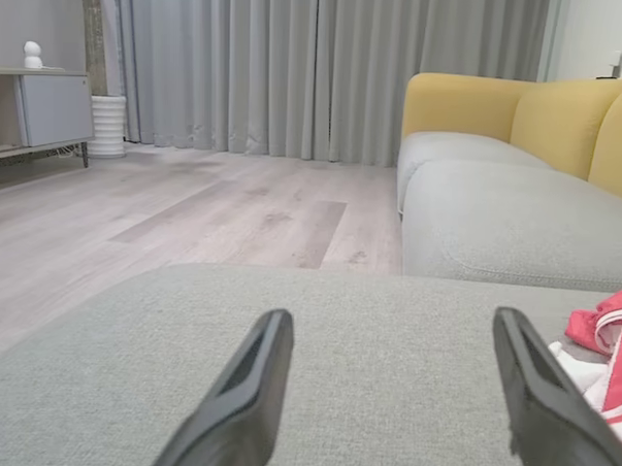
Q: Range to the spot at <45, 252> (feet)?
A: 5.6
Q: Tell me the distance between the camera and the spot at <328, 291>. [feet]
A: 1.6
Q: the spot at <279, 250> vs the spot at <367, 373>, which is further away
A: spot at <279, 250>
